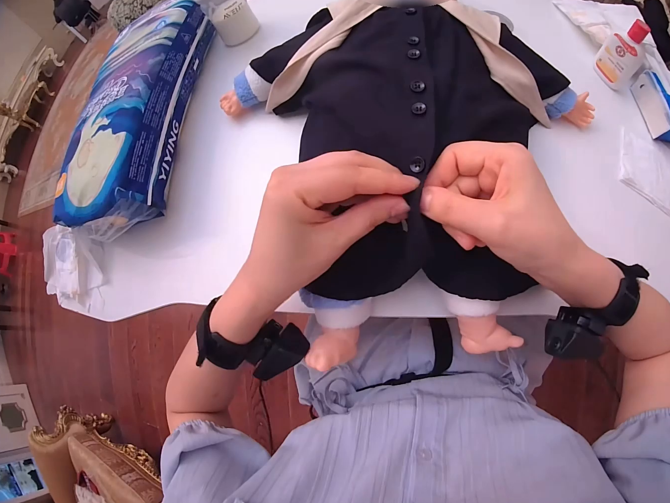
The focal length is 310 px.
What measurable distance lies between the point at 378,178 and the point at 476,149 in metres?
0.063

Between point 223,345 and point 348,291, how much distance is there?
110 mm

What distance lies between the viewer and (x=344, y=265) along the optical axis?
0.761ft

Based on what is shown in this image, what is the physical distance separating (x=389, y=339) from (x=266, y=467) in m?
0.231

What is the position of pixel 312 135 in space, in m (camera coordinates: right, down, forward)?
(-0.023, -0.104, 0.262)

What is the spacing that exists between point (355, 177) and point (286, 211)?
0.043 m

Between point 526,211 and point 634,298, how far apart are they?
0.427 ft

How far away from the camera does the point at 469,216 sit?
0.153m

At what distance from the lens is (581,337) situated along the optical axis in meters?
0.166

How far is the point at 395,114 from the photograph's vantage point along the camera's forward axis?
194mm

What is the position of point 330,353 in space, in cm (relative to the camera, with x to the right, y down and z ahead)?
(-0.5, 8.2, 23.8)

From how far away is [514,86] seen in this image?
0.235 metres

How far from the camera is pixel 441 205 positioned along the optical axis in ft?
0.543

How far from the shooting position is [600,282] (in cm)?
14.5

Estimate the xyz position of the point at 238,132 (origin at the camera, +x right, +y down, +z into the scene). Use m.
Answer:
(-0.128, -0.150, 0.355)

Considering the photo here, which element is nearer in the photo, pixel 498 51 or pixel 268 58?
pixel 498 51

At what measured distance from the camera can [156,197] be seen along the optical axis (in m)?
0.324

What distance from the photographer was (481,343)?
235 millimetres

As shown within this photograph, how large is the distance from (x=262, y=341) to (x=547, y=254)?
0.730 feet
